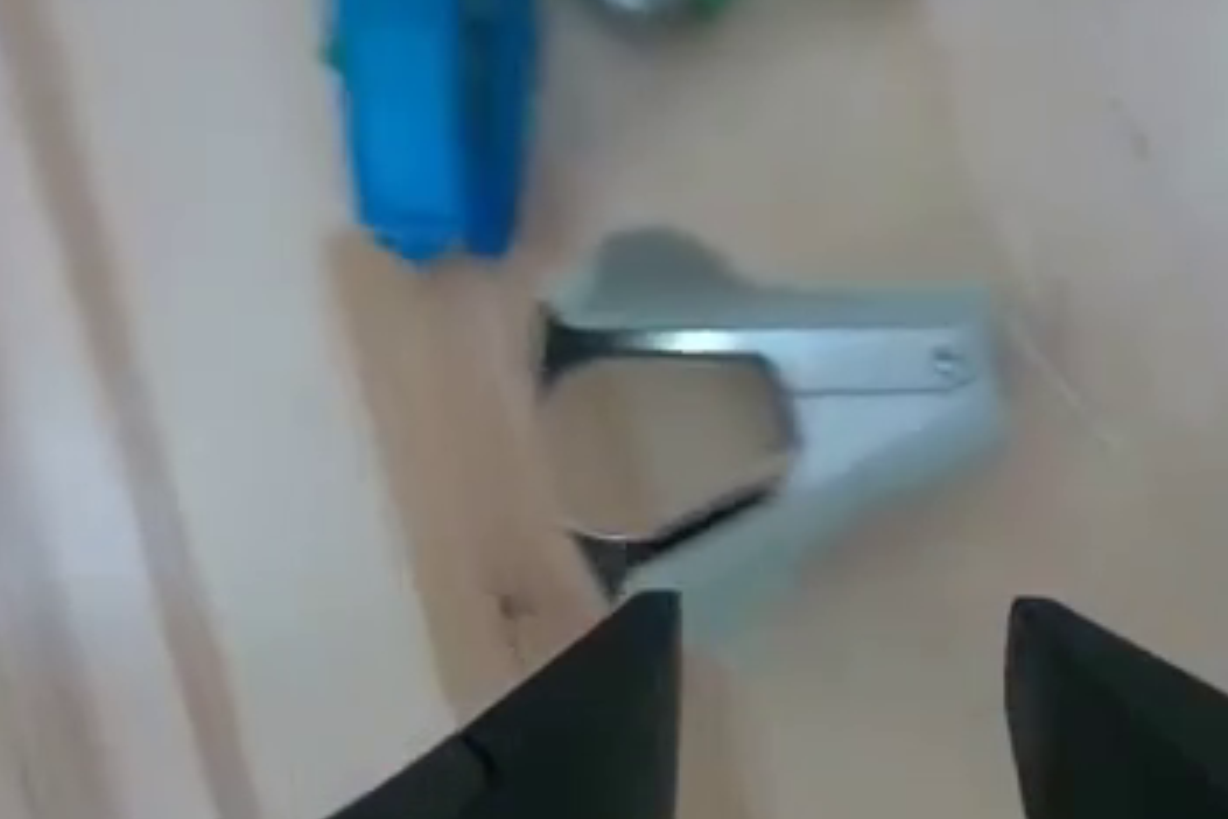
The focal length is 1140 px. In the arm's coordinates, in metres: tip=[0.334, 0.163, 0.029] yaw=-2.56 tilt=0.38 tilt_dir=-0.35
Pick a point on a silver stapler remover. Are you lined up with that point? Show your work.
Silver stapler remover: at (872, 358)
Spot straight below the gripper: (895, 573)
Offset right in the picture ≈ -0.001 m
Offset up in the picture ≈ 0.028 m
Picture right, in the arm's axes = (cos(yaw), sin(yaw)) = (cos(-2.56), sin(-2.56)) = (-0.836, -0.549)
Picture up, in the arm's axes = (-sin(yaw), cos(yaw)) = (0.549, -0.836)
Move = offset right · picture right + offset up · picture up = -0.001 · (-0.836, -0.549) + 0.028 · (0.549, -0.836) = (0.016, -0.023) m
Target = tip + move = (0.334, 0.163) + (0.016, -0.023) = (0.350, 0.140) m
Distance to move = √(0.016² + (-0.023)²) = 0.028 m
Lined up (within 0.02 m)? 0.028 ≥ 0.02, so no
